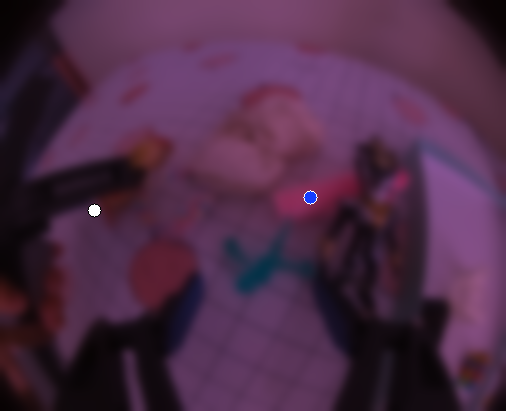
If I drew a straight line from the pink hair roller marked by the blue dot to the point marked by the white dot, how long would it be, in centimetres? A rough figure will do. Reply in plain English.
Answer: The real-world distance between the pink hair roller marked by the blue dot and the point marked by the white dot is approximately 24 cm.
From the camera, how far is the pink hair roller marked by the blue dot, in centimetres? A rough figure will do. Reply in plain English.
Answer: The pink hair roller marked by the blue dot lies at roughly 12 cm from the camera.
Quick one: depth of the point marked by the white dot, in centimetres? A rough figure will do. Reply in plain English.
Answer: The picture puts the point marked by the white dot at a depth of 18 cm.
